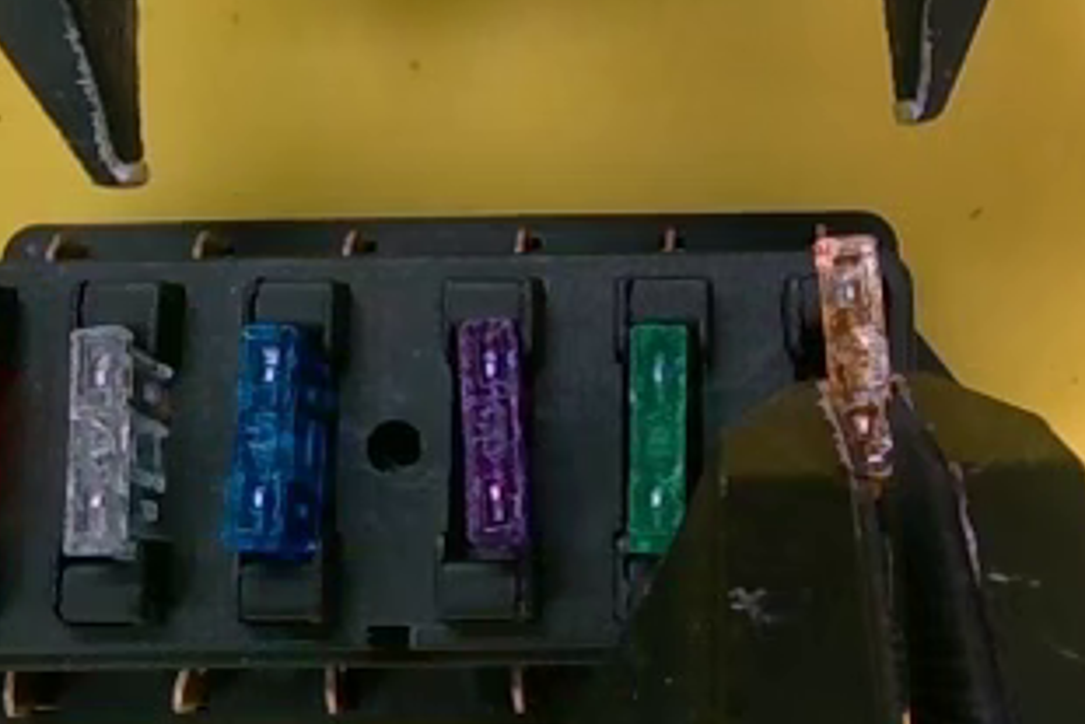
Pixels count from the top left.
Suppose the camera faces due south. Is the purple fuse at (488, 351) on the east or west side of the green fuse at (659, 351)?

East.

Seen from the camera, does reaching the purple fuse at (488, 351) from its right put the hand between the green fuse at (659, 351) and the purple fuse at (488, 351)?

Yes.

Of the left or right border of the picture, which does the blue fuse at (278, 466) sit away from?

Right.

Which image direction, right or left, takes a centred tool away from the blue fuse at (278, 466)?

Right.

